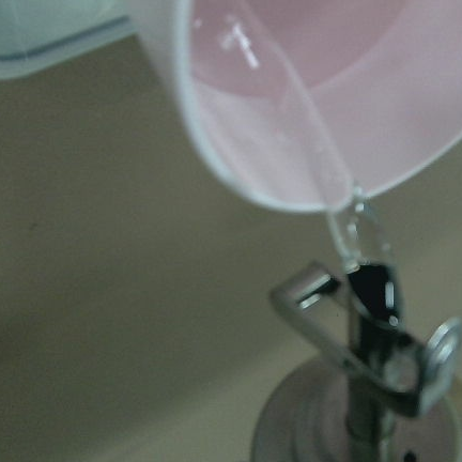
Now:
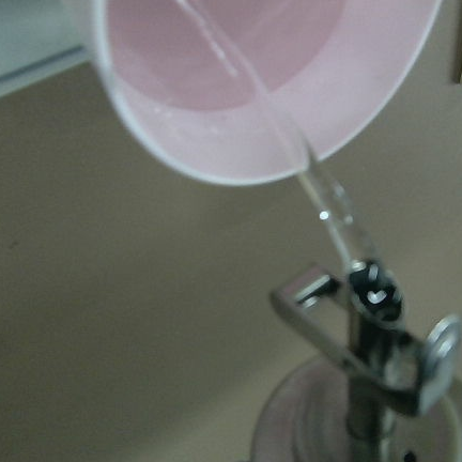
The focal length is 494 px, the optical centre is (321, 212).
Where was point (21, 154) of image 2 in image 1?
[45, 131]
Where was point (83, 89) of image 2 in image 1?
[115, 62]
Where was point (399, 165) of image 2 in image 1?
hidden
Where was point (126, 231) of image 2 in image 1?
[152, 214]
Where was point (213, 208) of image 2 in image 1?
hidden
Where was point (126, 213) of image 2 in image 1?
[153, 196]
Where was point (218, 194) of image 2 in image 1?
hidden
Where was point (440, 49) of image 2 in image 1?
out of view
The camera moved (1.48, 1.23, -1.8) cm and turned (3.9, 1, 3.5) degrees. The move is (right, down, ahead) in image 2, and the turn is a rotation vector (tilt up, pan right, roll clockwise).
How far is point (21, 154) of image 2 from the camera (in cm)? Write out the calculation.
In image 1: (45, 131)
Lens distortion: small
Corrected for the turn = (45, 131) rotated by (-3.9, -1, -3.5) degrees = (32, 182)
Disparity in y = 182 - 154 = 28 px
Pixels from centre = 182 - 212 = -30 px
Depth = (focal length × move down - pixels from centre × move ahead) / disparity = (494 × 1.23 - (-30) × (-1.8)) / 28 = (607.62 - 54) / 28 = 553.62 / 28 = 19.8 cm
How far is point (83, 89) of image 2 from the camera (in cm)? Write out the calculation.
In image 1: (115, 62)
Lens distortion: small
Corrected for the turn = (115, 62) rotated by (-3.9, -1, -3.5) degrees = (101, 110)
Disparity in y = 110 - 89 = 21 px
Pixels from centre = 110 - 212 = -102 px
Depth = (focal length × move down - pixels from centre × move ahead) / disparity = (494 × 1.23 - (-102) × (-1.8)) / 21 = (607.62 - 183.6) / 21 = 424.02 / 21 = 20.2 cm
